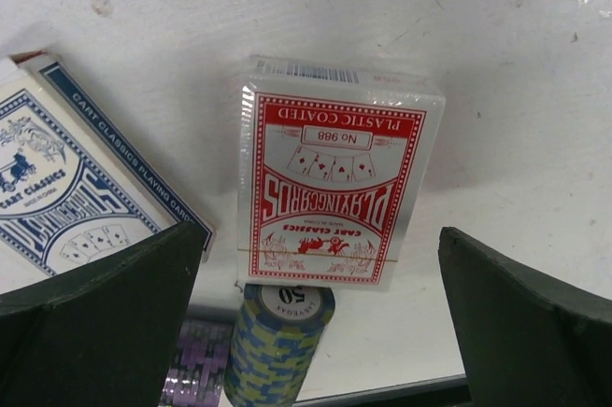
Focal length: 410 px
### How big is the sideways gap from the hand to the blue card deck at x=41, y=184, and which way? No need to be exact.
4 inches to the left.

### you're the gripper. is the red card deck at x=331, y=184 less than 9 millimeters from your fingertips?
Nope.

